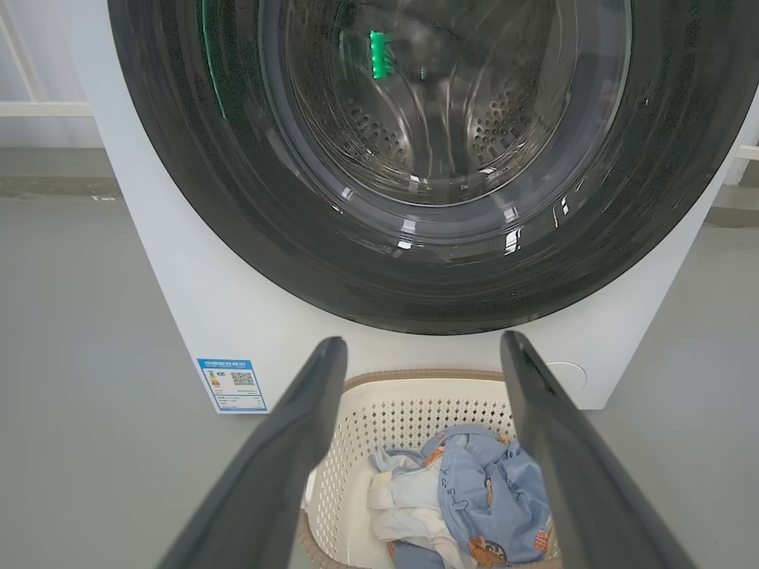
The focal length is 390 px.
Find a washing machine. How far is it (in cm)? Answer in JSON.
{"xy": [420, 171], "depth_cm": 41.0}
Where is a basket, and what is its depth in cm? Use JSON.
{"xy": [402, 404], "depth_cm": 50.6}
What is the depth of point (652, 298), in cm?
46.9
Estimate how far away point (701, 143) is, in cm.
31.4
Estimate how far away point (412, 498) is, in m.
0.423
